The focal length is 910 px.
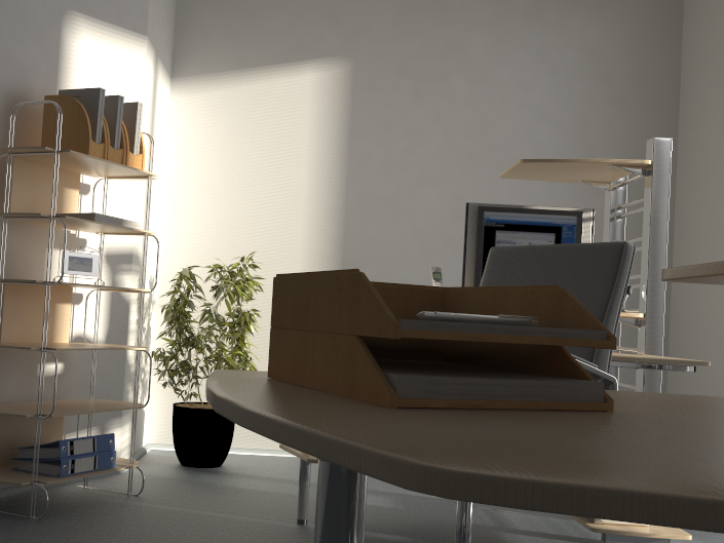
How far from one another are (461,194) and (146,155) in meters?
1.84

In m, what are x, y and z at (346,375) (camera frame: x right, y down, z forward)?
(-0.01, 0.09, 0.82)

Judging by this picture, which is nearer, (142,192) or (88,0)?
(88,0)

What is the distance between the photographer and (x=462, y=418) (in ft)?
2.27

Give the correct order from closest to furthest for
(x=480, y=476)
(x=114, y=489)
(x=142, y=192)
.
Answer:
(x=480, y=476) < (x=114, y=489) < (x=142, y=192)

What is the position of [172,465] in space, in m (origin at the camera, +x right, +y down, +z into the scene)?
(-0.98, 1.00, 4.65)

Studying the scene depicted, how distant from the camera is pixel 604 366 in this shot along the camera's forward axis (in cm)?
232

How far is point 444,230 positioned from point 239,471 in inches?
72.0

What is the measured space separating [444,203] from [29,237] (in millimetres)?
2454

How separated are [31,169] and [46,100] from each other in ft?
0.95

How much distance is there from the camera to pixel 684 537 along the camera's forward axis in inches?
122

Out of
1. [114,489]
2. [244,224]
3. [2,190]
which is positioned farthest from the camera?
[244,224]

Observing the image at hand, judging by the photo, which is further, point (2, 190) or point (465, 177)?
point (465, 177)

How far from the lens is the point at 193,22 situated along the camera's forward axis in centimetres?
531

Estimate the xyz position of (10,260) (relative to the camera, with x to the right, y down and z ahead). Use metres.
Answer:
(-1.44, -0.05, 3.69)

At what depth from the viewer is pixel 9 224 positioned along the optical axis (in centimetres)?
368

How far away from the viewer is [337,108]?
534 centimetres

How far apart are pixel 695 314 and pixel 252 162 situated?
8.63ft

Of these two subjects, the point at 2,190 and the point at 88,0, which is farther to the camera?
the point at 88,0

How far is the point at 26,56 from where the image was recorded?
147 inches

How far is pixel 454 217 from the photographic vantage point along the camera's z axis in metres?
5.35

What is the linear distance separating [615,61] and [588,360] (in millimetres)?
3601

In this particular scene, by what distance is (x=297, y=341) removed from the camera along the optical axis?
936 mm
